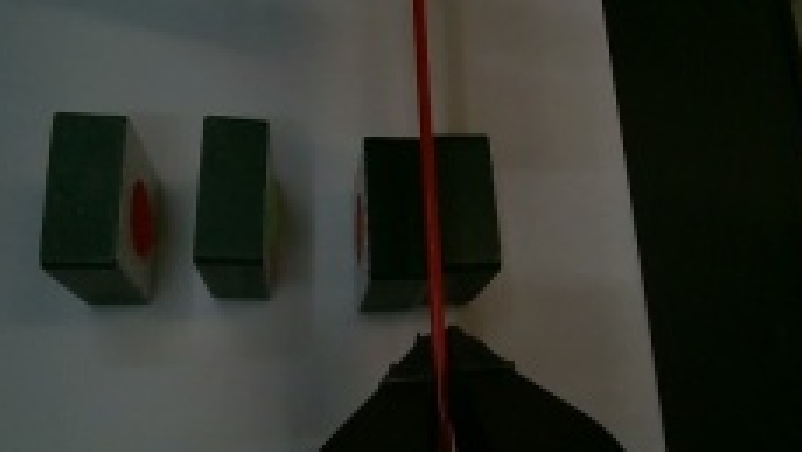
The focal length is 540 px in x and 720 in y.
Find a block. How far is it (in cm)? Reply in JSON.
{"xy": [103, 197], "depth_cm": 15.3}
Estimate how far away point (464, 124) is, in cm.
21.7
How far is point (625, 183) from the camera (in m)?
0.222
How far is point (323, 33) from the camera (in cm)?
21.7
